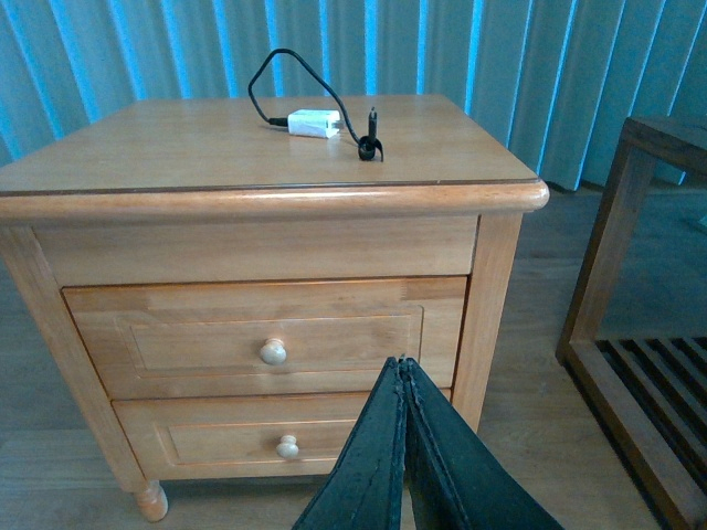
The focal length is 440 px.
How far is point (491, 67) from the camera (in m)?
1.29
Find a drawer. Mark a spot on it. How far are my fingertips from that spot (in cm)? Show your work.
Where the fingertips would meet: at (389, 369), depth ~ 10.0 cm
Drawer: at (166, 341), depth ~ 43.3 cm
Ahead = object depth - fingertip depth = 43.3 - 10.0 = 33.3 cm
Right of the fingertips ~ -19.4 cm
Down from the fingertips ~ 4.8 cm
Distance = sqrt(ahead**2 + right**2 + down**2) = sqrt(33.3**2 + (-19.4)**2 + 4.8**2) = 38.8 cm
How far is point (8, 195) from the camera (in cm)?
34.6
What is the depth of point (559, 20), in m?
1.20
